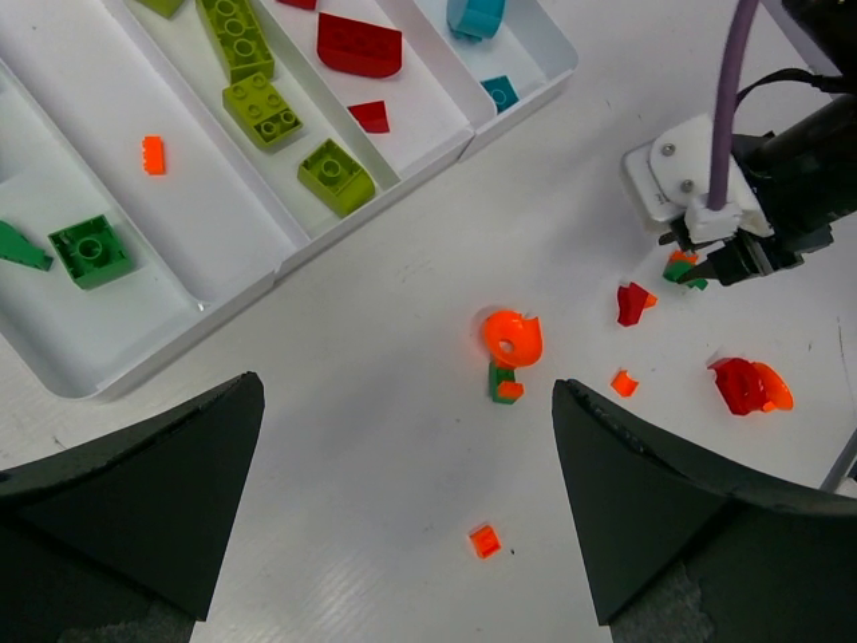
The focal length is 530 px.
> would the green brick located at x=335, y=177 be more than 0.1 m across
no
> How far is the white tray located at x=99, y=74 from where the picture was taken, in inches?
13.6 in
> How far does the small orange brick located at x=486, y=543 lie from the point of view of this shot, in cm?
36.3 cm
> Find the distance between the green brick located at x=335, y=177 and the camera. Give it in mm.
364 mm
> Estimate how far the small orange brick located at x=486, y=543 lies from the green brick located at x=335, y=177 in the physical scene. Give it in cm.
27.5 cm
